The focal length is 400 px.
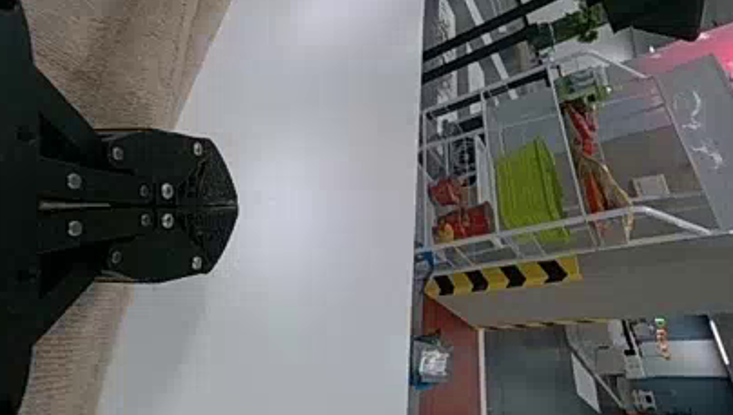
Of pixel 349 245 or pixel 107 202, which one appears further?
pixel 349 245

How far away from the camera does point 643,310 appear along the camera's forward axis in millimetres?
2099

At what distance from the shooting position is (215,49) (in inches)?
11.16

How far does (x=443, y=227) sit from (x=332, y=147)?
123.0 centimetres

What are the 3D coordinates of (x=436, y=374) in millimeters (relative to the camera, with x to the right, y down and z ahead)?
(332, 794, 1872)

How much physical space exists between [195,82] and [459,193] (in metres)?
1.426

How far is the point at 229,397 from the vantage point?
0.755 ft

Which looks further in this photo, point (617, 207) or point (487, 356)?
point (487, 356)

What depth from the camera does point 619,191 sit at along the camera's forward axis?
1196 mm

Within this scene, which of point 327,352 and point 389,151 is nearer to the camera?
point 327,352

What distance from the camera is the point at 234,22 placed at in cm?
30.6

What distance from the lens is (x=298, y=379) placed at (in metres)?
0.275

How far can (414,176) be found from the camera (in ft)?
1.651

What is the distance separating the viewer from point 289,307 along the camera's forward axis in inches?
11.21

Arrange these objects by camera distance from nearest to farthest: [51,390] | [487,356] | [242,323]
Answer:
[51,390] → [242,323] → [487,356]

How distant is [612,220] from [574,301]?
3.220 ft

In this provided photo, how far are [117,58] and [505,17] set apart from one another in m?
1.980

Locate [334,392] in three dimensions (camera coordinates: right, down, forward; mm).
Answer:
(-24, 141, 300)

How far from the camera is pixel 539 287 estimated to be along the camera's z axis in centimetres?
204.6

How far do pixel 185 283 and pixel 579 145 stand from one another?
4.829 ft

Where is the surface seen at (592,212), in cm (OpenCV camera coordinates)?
(70.6, 1.7, 122.0)

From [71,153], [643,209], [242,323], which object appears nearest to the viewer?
[71,153]

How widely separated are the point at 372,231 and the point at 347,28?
241 mm
